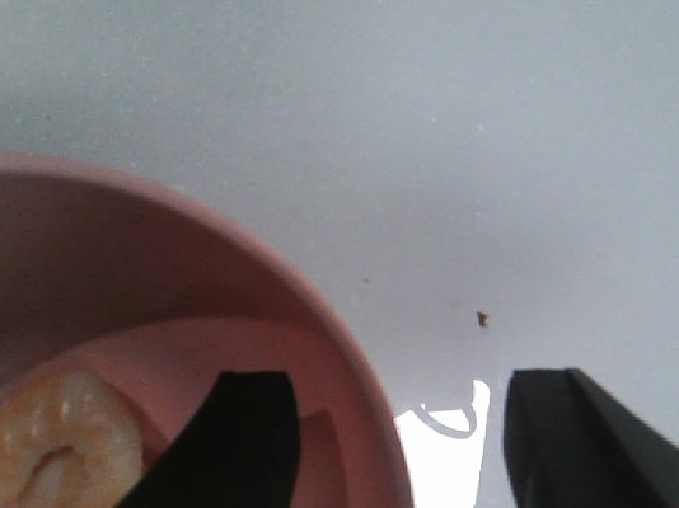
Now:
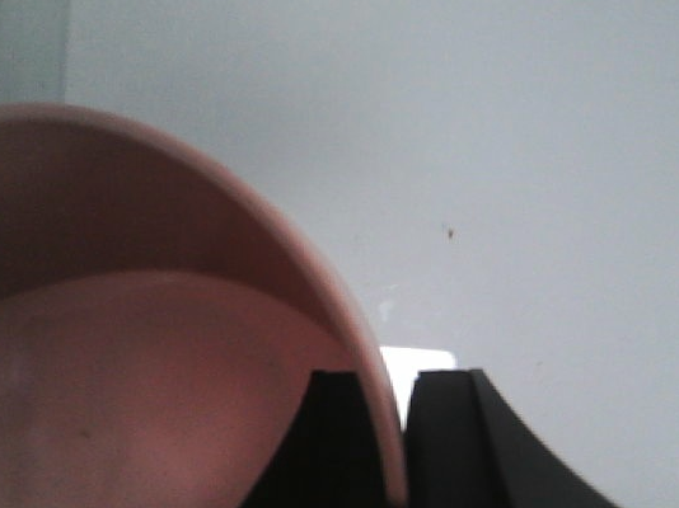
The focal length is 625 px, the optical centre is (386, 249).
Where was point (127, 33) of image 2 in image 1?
out of view
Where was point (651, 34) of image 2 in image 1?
out of view
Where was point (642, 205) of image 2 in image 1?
out of view
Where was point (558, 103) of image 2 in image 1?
[674, 76]
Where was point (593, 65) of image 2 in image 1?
out of view
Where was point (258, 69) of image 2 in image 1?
[142, 7]
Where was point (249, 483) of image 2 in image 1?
out of view
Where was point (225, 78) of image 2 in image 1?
[82, 22]
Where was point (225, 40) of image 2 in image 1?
out of view
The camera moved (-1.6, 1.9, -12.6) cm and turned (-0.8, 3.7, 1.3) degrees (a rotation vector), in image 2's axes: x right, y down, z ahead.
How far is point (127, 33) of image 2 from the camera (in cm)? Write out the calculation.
Match in image 1: out of view, so can't triangulate
Depth by eye ≈ 27.1 cm
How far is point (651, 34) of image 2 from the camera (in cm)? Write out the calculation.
Match in image 1: out of view, so can't triangulate
Depth by eye ≈ 31.6 cm
